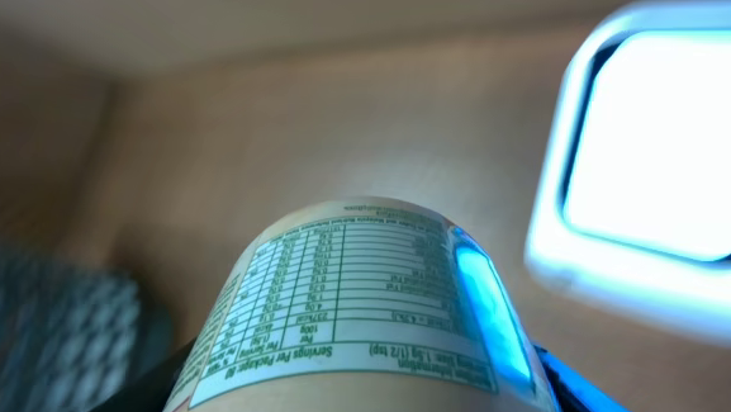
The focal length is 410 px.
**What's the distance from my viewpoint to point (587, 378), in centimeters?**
~21.9 cm.

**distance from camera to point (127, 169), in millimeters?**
~580 mm.

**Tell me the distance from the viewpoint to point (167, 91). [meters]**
~0.566 m.

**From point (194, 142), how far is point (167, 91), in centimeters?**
~12.6 cm.

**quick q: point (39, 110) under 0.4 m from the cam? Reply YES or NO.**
NO.

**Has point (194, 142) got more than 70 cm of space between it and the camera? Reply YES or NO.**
NO.

